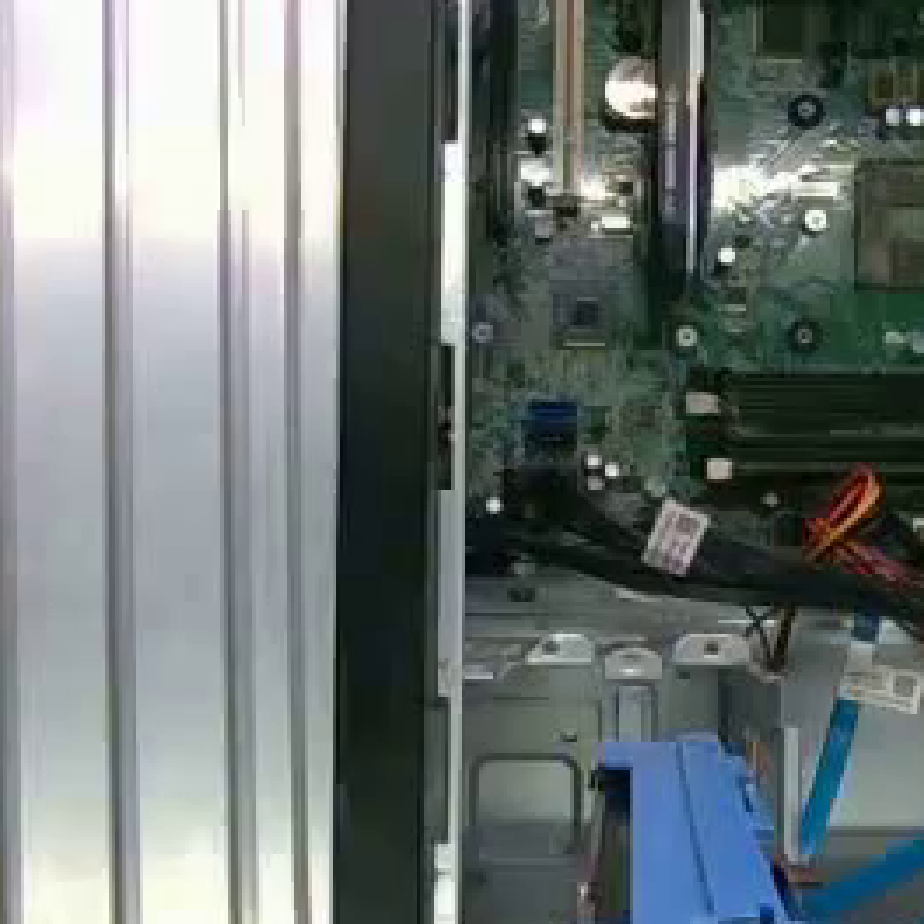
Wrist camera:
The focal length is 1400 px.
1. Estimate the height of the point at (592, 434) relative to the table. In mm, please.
19mm
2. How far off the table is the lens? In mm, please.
473mm
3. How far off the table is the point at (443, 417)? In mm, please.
170mm
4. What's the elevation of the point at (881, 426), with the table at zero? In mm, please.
28mm
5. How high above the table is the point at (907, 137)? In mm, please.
17mm
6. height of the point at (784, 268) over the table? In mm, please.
17mm
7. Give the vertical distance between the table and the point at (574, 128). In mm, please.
27mm
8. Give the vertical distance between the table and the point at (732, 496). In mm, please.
26mm
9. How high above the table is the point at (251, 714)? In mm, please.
0mm
